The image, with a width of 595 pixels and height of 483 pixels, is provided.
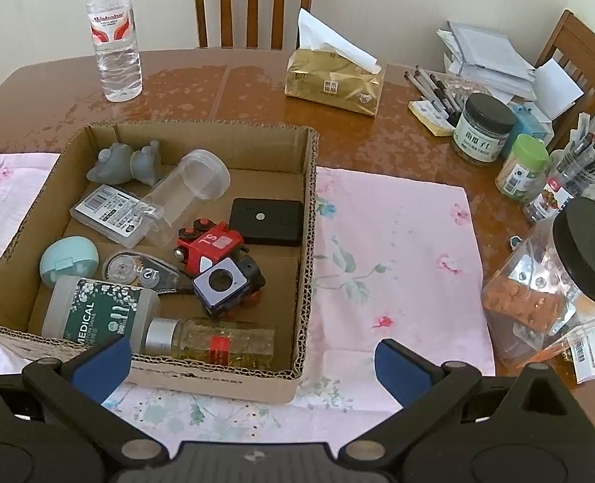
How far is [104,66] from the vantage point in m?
0.445

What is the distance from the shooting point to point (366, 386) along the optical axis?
292 millimetres

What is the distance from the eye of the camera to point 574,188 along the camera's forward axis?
0.346 m

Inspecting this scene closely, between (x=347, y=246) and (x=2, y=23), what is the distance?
1.588 meters

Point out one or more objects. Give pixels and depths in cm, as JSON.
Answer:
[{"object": "glitter bottle", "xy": [216, 341], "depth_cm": 24.3}, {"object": "black-lidded plastic jar", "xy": [572, 268], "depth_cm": 22.5}, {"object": "open cardboard box", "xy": [308, 229], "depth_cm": 28.6}]

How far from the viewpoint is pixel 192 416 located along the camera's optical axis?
26.4 centimetres

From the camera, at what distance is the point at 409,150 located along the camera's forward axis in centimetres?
47.3

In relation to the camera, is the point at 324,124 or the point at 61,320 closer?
the point at 61,320

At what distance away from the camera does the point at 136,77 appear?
0.484 metres

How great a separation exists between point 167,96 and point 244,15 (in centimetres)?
75.9

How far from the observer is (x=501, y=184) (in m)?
0.443

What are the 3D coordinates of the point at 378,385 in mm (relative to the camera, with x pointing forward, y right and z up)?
(292, 69, -118)

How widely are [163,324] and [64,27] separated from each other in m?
1.395

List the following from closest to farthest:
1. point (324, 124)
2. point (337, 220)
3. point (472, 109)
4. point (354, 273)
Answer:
point (354, 273)
point (337, 220)
point (472, 109)
point (324, 124)

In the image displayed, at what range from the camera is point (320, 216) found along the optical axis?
39.0 centimetres

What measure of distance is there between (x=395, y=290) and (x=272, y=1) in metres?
1.067

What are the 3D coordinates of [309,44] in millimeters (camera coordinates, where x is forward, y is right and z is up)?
(480, 23, 275)

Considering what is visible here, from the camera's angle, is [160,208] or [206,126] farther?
[206,126]
